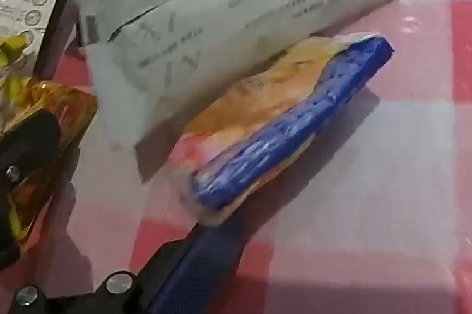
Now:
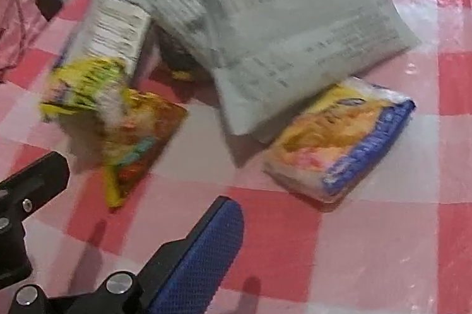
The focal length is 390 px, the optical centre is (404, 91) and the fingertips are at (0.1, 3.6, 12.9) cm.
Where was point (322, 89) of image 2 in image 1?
[259, 65]
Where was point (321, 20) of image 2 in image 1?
out of view
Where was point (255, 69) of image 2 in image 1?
[145, 42]
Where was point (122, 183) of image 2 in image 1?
[25, 206]
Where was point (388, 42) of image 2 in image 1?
out of view
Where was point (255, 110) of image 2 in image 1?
[146, 106]
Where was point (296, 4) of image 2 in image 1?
out of view
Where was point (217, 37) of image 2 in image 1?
out of view
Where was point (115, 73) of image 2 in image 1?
out of view
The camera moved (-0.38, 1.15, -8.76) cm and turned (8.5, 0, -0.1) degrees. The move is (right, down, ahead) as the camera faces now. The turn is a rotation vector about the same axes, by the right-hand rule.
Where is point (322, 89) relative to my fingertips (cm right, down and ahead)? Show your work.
Same point in image 1: (259, 65)
Lens distortion: small
With the camera's turn undone = (259, 65) rotated by (-8.5, 0, 0.1) degrees = (259, 123)
Shift in x = 259 - 322 = -63 px
Pixels from centre = 259 - 404 = -145 px
Depth = (focal length * move right - pixels from centre * move ahead) / shift = (390 * (-0.38) - (-145) * (-8.76)) / (-63) = (-148.2 - 1270.2) / (-63) = -1418.4 / (-63) = 22.5 cm
Right of the camera = (x - centre x) * depth / focal length = (322 - 404) * 22.5 / 390 = -4.7 cm
Down from the camera = (y - centre y) * depth / focal length = (89 - 91) * 22.5 / 390 = -0.1 cm
From the fingertips = (right, down, depth) - fingertips = (-4.7, -0.1, 22.5) - (0.1, 3.6, 12.9) = (-4.8, -3.7, 9.6) cm
Would the fingertips close on that exact spot? no
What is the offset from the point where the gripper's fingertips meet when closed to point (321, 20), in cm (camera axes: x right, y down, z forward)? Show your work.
Same point in image 1: out of view, so can't triangulate
Depth by eye ≈ 21.9 cm
Right of the camera ≈ -4.8 cm
Down from the camera ≈ -4.1 cm
From the fingertips = (right, down, depth) - fingertips = (-4.8, -4.1, 21.9) - (0.1, 3.6, 12.9) = (-4.9, -7.7, 9.0) cm
Would the fingertips close on that exact spot? no
